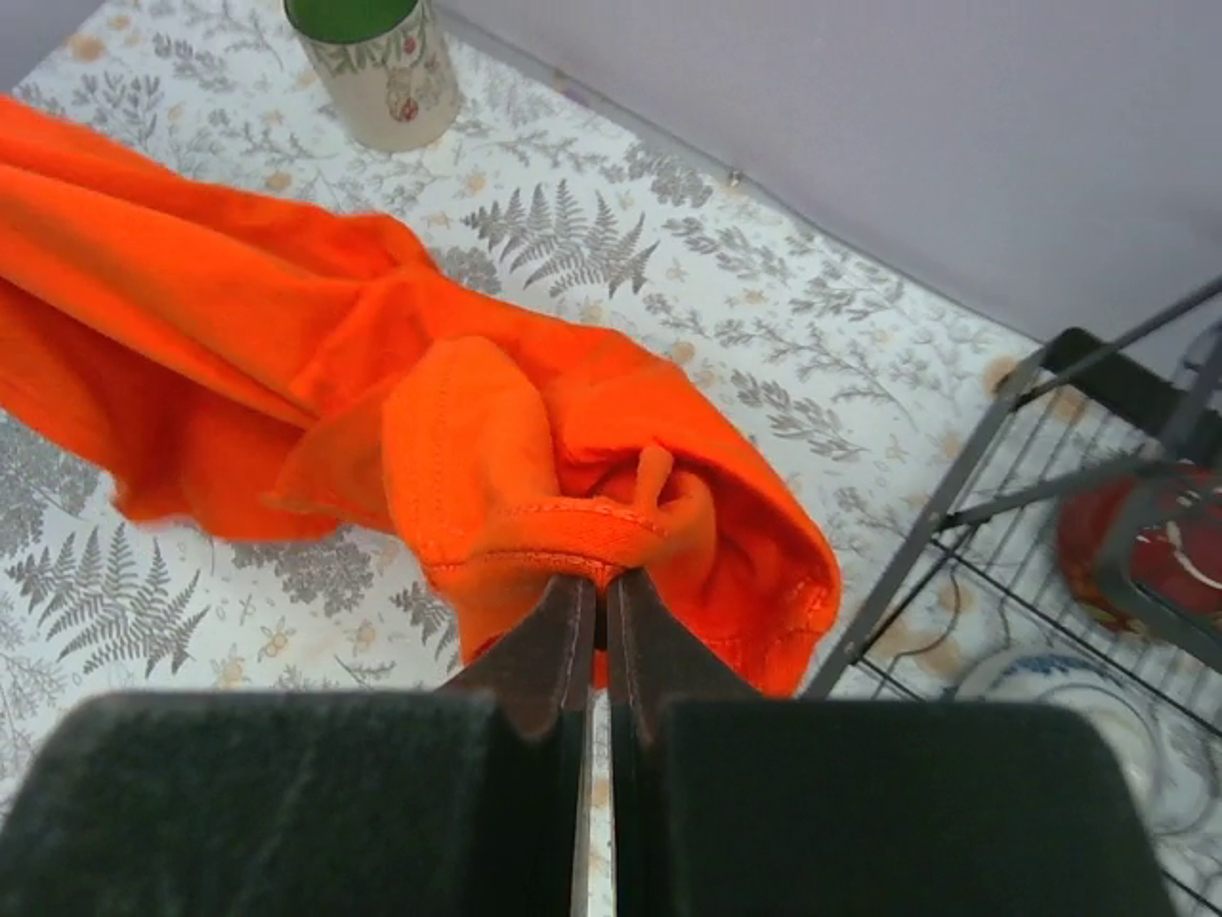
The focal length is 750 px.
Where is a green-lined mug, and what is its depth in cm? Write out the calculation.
Position in the image: (379, 56)
Edge pixels: (325, 84), (444, 39)
Size in pixels = √((444 − 325)² + (84 − 39)²) = 127 px
True size ≈ 9.5 cm
Distance = focal length × true size ÷ size in pixels = 750 × 9.5 ÷ 127 = 56.1 cm
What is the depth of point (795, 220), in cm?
57.8
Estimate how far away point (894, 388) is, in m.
0.53
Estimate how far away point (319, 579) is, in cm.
51.8
